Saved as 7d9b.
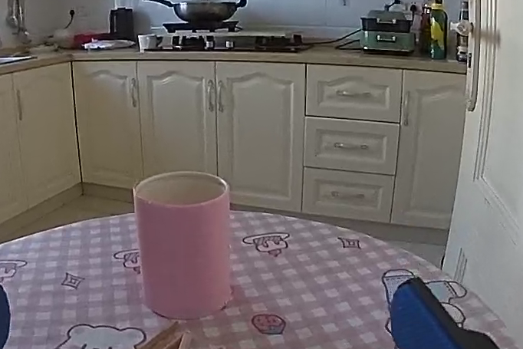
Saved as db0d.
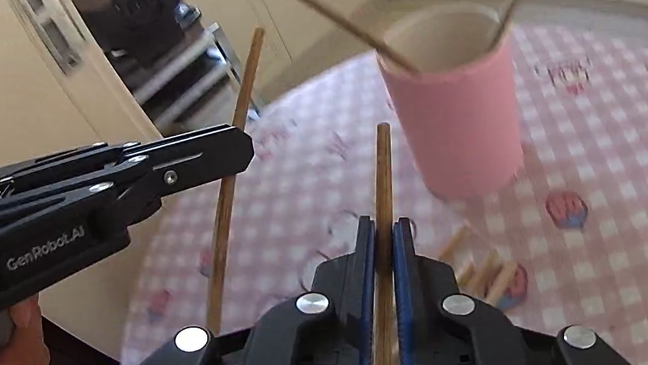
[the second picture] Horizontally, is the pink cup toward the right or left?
right
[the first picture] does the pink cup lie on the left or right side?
left
